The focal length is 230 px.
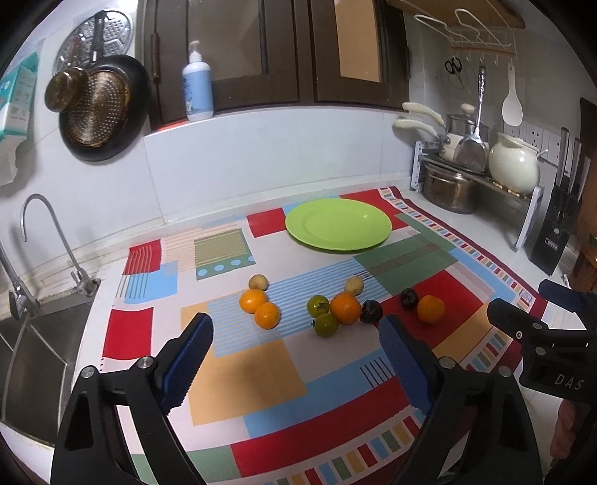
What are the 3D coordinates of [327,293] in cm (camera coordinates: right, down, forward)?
(4.4, 5.6, 31.9)

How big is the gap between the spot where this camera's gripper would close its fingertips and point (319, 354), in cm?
13.8

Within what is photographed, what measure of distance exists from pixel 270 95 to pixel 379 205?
0.38 meters

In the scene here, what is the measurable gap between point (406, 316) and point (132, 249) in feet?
1.76

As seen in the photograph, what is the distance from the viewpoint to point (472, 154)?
41.5cm

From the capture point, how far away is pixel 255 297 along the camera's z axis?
284 millimetres

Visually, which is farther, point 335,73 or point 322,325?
point 335,73

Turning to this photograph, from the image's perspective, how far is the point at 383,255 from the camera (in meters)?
0.38

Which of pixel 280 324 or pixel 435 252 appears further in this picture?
pixel 435 252

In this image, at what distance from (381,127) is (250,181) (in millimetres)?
375

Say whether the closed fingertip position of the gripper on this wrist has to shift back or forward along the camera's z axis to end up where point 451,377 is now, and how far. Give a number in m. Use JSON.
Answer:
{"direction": "back", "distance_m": 0.074}

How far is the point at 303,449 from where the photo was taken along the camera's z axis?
151 millimetres

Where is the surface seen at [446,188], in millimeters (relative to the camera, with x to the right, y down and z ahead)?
(401, -172, 503)

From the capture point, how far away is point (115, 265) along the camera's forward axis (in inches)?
15.93

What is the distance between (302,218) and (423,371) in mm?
437

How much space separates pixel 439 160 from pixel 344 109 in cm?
29.8

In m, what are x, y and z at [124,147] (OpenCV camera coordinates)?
(-0.338, -0.208, 0.322)

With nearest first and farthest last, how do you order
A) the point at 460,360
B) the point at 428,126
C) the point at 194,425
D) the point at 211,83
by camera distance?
the point at 194,425 < the point at 460,360 < the point at 211,83 < the point at 428,126

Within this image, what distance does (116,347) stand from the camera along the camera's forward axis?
0.742ft

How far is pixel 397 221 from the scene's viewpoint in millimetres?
481

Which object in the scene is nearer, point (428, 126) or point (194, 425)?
point (194, 425)

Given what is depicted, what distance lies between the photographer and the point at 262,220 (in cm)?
49.1

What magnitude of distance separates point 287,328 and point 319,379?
8.0 cm

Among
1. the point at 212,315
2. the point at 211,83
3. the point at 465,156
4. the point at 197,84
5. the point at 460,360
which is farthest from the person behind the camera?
the point at 465,156

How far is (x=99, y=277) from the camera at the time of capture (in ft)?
1.22

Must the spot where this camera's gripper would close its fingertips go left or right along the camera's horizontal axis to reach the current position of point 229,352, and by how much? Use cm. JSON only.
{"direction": "left", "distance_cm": 7.8}

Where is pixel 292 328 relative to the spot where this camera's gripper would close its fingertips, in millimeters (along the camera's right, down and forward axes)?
(-5, 58, 142)
